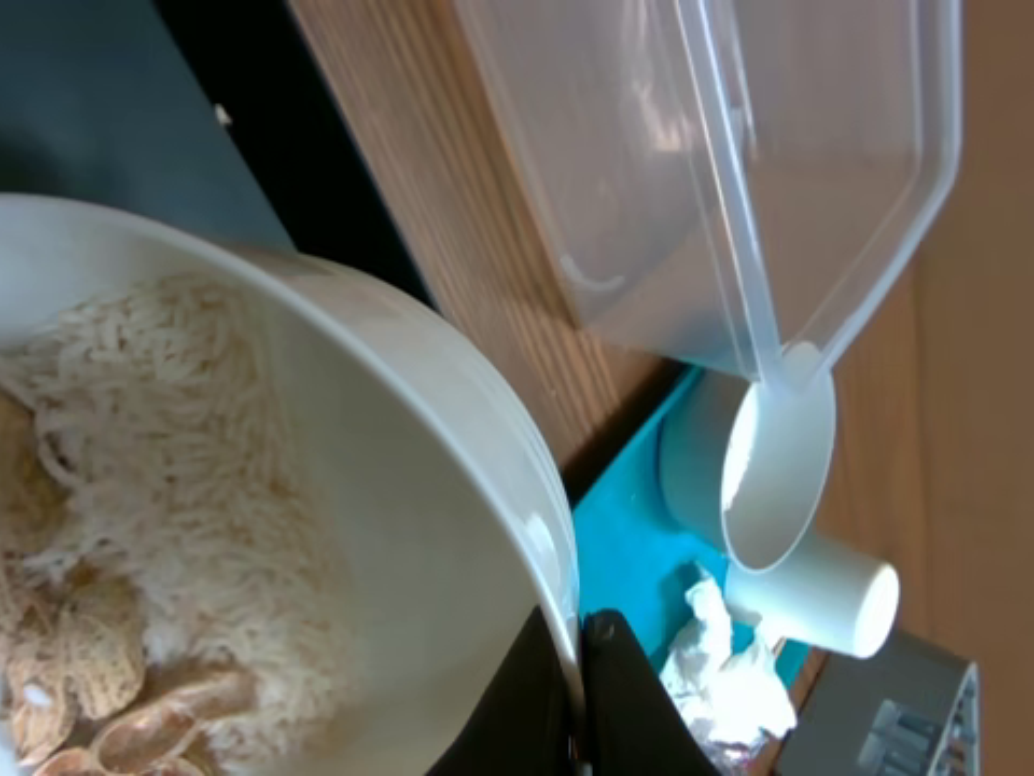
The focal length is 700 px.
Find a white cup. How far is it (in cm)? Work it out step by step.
Location: (826, 600)
Edge pixels: (798, 639), (827, 539)
Span in the image = sqrt((827 - 798)**2 + (639 - 539)**2) = 104 px
True span ~ 6.1 cm
Depth = focal length * true span / span in the image = 700 * 6.1 / 104 = 41.1 cm
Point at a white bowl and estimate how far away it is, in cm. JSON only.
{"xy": [434, 477], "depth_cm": 9.7}
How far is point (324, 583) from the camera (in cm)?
10.6
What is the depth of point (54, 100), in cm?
15.3
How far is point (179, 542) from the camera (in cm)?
10.2
